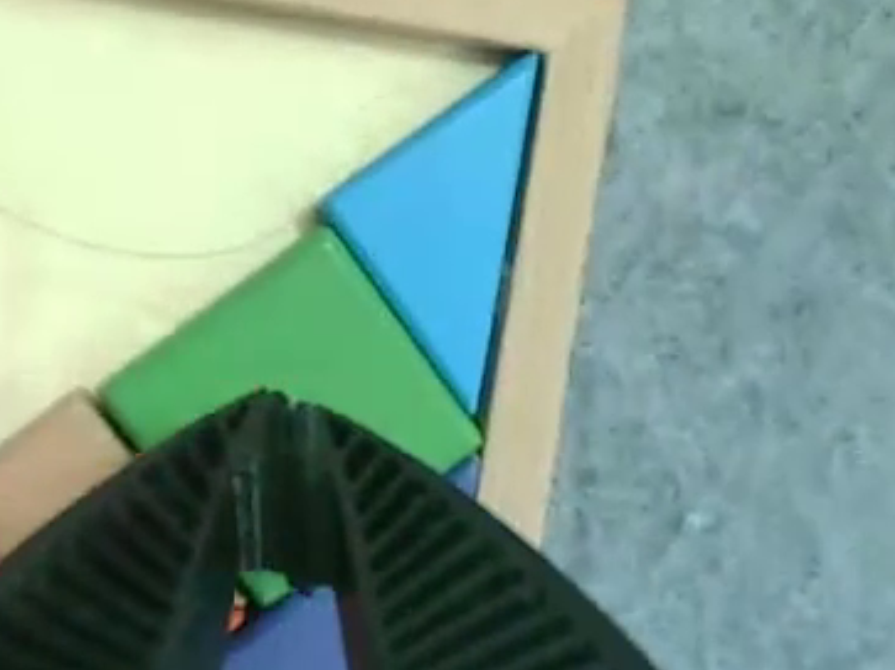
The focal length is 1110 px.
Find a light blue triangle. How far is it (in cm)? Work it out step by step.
Pixel: (422, 217)
Edges: (324, 202), (508, 234)
Span in pixels = √((508 − 324)² + (234 − 202)²) = 187 px
Physical span ≈ 2.5 cm
Depth = focal length × physical span / span in pixels = 1110 × 2.5 / 187 = 14.8 cm
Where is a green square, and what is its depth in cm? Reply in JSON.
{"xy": [309, 328], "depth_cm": 14.4}
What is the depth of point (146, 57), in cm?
14.6
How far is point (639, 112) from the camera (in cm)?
16.2
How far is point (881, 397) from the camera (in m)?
0.17
